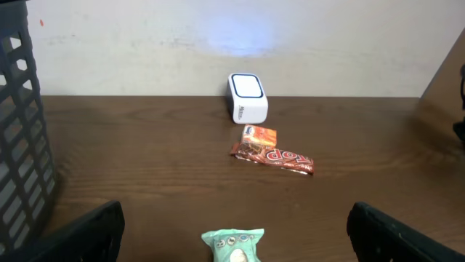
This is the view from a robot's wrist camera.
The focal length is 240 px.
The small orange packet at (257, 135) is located 429 mm from the end effector's fingertips.
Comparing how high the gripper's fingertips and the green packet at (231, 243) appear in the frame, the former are higher.
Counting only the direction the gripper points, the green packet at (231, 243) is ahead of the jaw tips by 137 mm.
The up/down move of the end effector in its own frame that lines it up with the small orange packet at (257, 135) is 164 mm down.
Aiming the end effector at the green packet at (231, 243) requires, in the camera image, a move down.
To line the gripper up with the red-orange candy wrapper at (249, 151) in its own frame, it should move 31 mm to the right and 178 mm down.
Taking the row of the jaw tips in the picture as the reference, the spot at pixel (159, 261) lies below it.
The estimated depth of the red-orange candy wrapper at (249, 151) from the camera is 484 mm.
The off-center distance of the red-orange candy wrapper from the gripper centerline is 31 mm to the right.
